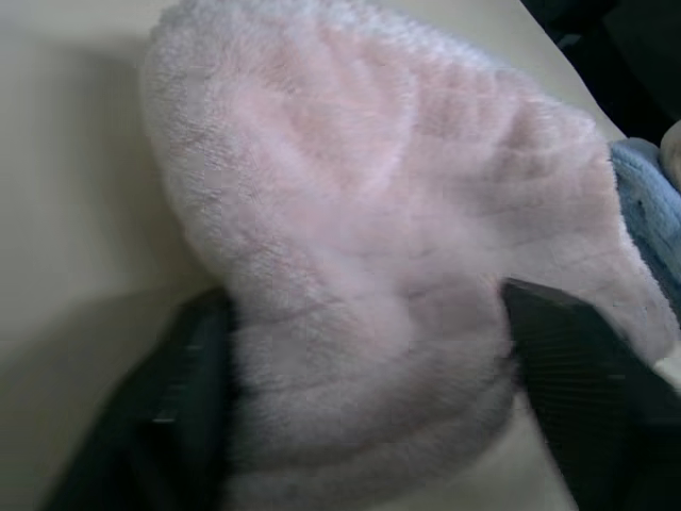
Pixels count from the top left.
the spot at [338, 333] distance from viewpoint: 0.08 m
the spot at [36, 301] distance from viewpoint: 0.08 m
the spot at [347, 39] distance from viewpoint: 0.11 m
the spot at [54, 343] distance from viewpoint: 0.07 m
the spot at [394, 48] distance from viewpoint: 0.13 m
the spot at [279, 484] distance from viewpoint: 0.07 m
